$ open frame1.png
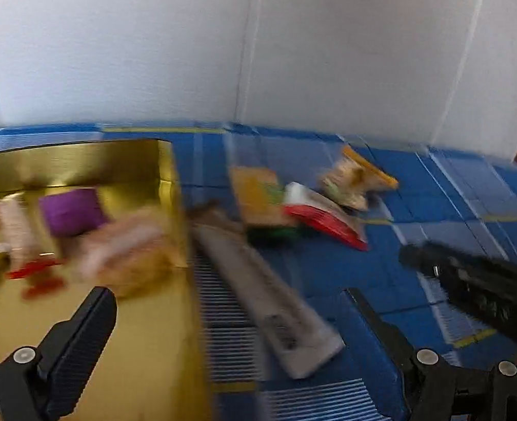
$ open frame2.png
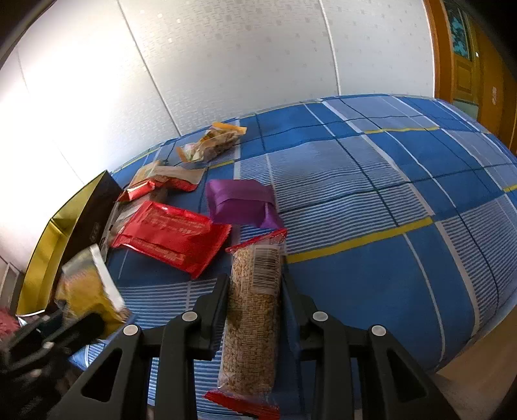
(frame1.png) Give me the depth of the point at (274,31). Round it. 38 centimeters
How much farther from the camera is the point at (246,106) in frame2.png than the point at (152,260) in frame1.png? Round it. 17 centimeters
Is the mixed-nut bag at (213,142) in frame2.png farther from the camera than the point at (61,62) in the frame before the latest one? No
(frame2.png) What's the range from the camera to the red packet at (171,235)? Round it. 16 centimeters
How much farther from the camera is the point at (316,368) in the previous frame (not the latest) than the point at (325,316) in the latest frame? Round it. 13 centimeters
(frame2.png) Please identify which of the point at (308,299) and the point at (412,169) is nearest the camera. The point at (308,299)
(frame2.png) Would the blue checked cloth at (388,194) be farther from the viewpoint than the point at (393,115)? No
